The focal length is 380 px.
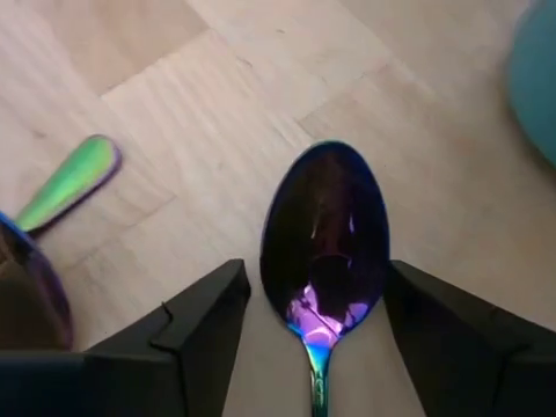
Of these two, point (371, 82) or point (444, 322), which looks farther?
point (371, 82)

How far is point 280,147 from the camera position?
11.4 centimetres

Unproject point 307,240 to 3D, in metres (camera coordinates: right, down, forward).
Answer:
(0.008, 0.009, 0.100)

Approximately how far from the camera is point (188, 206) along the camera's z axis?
4.23 inches

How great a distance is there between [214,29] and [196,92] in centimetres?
2.5

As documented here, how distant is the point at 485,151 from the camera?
0.114 m

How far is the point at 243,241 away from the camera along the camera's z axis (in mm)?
106

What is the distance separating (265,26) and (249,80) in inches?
0.92

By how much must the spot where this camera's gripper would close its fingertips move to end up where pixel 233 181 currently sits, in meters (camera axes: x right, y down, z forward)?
(-0.023, -0.027, 0.001)

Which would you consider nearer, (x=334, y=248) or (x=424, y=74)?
(x=334, y=248)

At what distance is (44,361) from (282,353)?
70 millimetres

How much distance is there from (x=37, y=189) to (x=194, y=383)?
81mm

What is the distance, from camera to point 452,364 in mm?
72

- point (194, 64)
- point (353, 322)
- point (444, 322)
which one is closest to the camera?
point (444, 322)

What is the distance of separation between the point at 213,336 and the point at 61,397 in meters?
0.042

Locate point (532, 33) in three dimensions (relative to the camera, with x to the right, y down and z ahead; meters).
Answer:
(0.073, -0.051, 0.107)

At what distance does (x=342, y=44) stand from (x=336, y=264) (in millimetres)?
75

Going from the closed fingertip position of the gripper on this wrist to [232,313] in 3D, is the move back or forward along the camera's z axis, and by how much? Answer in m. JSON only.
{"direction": "back", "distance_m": 0.020}

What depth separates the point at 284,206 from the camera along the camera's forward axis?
0.333 feet

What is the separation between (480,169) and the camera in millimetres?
113

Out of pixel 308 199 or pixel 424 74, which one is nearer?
pixel 308 199

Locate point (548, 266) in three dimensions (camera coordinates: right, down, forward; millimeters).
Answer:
(76, 16, 105)

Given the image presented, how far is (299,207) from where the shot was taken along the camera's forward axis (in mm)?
102

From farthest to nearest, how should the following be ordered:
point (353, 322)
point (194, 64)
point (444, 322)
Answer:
point (194, 64) → point (353, 322) → point (444, 322)

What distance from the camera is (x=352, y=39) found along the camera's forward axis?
0.416 ft

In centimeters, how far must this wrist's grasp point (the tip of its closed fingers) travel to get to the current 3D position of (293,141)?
4.0

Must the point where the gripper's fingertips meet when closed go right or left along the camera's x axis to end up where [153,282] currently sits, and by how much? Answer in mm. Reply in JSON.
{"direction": "left", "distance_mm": 44}
